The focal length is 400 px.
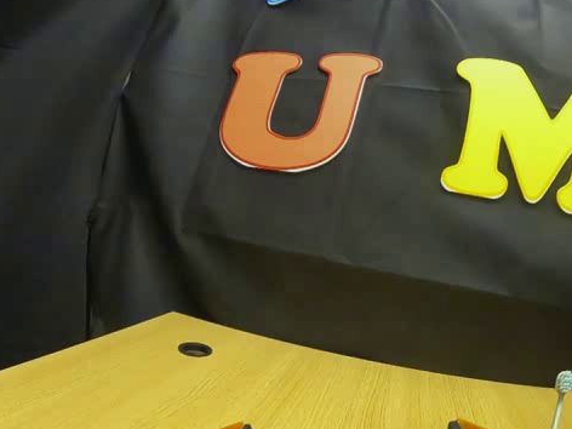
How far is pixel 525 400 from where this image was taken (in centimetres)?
44.5

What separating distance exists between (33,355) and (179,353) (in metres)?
0.387

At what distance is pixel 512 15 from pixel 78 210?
37.73 inches

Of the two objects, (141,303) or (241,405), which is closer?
(241,405)

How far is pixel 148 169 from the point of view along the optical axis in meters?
0.744

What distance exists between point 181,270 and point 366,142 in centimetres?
43.9

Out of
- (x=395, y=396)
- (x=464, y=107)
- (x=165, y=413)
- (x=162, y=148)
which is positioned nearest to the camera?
(x=165, y=413)

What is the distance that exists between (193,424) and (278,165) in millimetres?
505

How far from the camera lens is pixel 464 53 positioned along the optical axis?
0.614m

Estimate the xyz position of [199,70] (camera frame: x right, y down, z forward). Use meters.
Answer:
(-0.191, -0.343, 0.754)

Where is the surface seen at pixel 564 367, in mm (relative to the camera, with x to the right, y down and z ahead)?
(471, 288, 488)

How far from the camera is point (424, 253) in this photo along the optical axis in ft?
1.947

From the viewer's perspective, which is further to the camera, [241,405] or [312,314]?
[312,314]

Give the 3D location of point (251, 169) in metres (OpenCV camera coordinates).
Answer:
(-0.065, -0.095, 0.708)

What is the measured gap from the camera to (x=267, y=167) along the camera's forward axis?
707mm

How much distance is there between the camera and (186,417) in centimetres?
35.1

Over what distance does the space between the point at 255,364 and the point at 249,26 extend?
0.781 meters

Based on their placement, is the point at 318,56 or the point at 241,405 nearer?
the point at 241,405

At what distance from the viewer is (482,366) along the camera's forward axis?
0.541 meters

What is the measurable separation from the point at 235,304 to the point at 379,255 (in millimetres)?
287

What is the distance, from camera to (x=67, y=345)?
26.85 inches

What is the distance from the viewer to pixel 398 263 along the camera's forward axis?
60.7 centimetres

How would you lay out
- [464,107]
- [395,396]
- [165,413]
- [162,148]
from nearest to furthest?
[165,413], [395,396], [464,107], [162,148]
